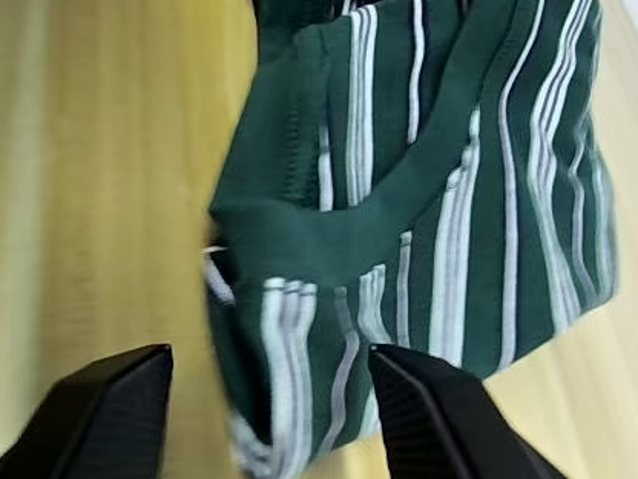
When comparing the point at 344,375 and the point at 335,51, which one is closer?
the point at 344,375

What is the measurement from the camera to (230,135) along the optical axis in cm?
16.1

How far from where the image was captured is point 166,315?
4.63 inches

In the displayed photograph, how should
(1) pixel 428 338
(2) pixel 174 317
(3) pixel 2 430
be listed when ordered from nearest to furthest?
(3) pixel 2 430 → (2) pixel 174 317 → (1) pixel 428 338

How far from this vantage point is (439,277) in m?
0.17

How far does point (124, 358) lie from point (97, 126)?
76 mm

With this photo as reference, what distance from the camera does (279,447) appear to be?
4.33 inches

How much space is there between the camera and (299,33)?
18.9 centimetres

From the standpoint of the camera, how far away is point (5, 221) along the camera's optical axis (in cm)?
10.4

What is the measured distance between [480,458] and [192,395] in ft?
0.25

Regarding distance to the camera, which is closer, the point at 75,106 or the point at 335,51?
the point at 75,106

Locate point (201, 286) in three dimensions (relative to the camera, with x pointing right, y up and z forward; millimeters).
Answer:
(-33, -13, 128)

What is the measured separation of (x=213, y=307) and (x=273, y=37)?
118 mm

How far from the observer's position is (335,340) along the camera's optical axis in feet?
0.42

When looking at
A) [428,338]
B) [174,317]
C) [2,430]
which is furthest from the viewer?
[428,338]

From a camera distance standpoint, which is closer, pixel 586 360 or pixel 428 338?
pixel 428 338

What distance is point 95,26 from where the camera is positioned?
0.484ft

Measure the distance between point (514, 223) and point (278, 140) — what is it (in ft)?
0.33

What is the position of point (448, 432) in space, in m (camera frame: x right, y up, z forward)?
(0.018, -0.026, 0.063)

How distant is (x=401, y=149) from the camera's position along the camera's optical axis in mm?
182

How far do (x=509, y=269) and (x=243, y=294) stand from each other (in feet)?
0.37

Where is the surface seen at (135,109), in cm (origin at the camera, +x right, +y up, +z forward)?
(-5.5, 3.8, 14.3)

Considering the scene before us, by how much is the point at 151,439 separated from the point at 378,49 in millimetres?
159
